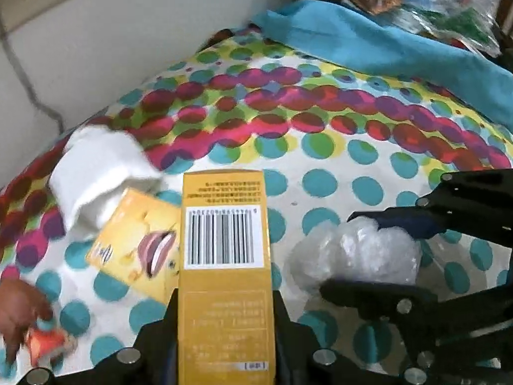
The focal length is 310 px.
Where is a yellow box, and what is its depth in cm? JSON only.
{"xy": [226, 324], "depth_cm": 8.8}
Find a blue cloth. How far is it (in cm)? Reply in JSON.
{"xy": [331, 32], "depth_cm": 24.6}
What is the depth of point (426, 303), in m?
0.104
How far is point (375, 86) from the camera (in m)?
0.243
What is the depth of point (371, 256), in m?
0.139
